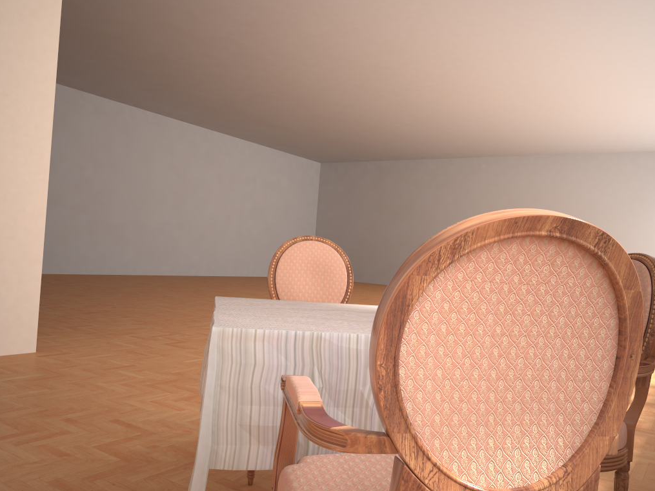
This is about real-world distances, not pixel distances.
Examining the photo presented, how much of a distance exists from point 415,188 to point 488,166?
2360mm

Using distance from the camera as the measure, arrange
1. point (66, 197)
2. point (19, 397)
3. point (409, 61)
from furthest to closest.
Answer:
1. point (66, 197)
2. point (409, 61)
3. point (19, 397)

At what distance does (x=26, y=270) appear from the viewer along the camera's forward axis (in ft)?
13.1

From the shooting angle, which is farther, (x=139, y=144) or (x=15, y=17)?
(x=139, y=144)

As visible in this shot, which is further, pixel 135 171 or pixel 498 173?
pixel 498 173

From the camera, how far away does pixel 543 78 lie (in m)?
9.46

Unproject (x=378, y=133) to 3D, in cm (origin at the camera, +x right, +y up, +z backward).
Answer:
(129, 284, -1454)

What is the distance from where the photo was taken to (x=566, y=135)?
13.3 meters

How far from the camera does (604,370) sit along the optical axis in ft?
2.65

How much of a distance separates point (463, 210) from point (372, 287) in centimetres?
363

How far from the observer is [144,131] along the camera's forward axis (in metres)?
13.9

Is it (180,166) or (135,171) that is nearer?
(135,171)

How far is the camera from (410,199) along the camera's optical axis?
59.0 ft

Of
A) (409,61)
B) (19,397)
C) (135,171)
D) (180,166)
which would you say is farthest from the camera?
(180,166)

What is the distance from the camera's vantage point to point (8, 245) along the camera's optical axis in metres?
3.89

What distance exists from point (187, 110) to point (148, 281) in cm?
429

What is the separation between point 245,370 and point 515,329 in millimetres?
653

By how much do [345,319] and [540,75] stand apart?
900cm

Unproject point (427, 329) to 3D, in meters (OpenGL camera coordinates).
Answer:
(0.13, -0.11, -0.75)

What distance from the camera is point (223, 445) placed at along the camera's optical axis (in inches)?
48.5

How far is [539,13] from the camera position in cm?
708

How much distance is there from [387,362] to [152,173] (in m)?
14.3

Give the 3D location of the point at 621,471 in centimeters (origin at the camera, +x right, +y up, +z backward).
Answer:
(87, -67, -169)
